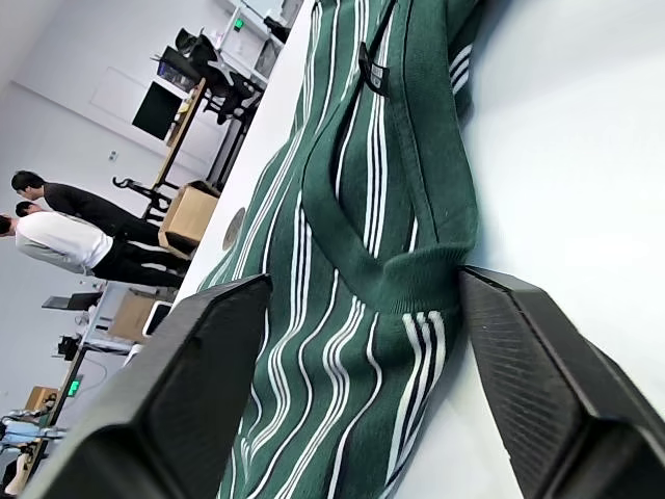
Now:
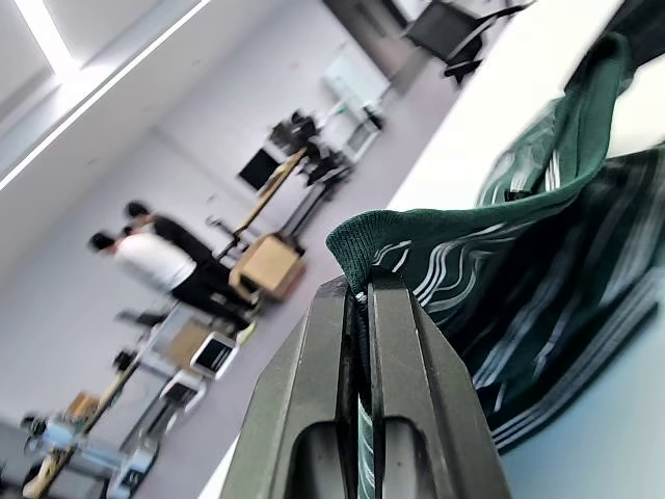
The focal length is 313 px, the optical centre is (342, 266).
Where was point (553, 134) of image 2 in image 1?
moved
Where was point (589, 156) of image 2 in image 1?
moved
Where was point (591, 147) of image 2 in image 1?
moved
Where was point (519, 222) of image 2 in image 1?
moved
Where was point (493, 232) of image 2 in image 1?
moved
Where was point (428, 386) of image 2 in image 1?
on the gripper
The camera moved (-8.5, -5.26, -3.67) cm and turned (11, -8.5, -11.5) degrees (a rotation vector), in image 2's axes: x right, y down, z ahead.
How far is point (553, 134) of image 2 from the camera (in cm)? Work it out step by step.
Same point in image 1: it moved, so can't triangulate
Depth ≈ 18.4 cm
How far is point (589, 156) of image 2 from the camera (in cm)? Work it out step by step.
Same point in image 1: it moved, so can't triangulate
Depth ≈ 16.6 cm
